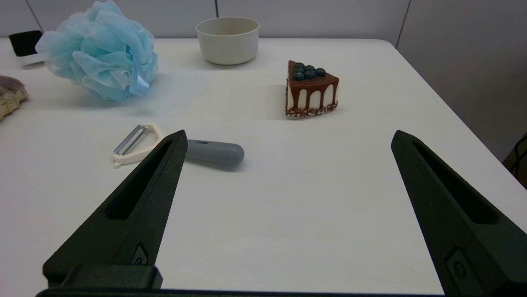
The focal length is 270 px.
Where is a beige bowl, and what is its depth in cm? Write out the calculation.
Pixel: (218, 39)
Edge pixels: (199, 40), (258, 40)
Span in pixels = 258 − 199 = 59 px
Actual span ≈ 10.6 cm
Distance from the camera = focal length × actual span ÷ span in pixels = 270 × 10.6 ÷ 59 = 48.5 cm
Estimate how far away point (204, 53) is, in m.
0.50
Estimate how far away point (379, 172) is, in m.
0.28
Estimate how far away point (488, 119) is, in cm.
73.7
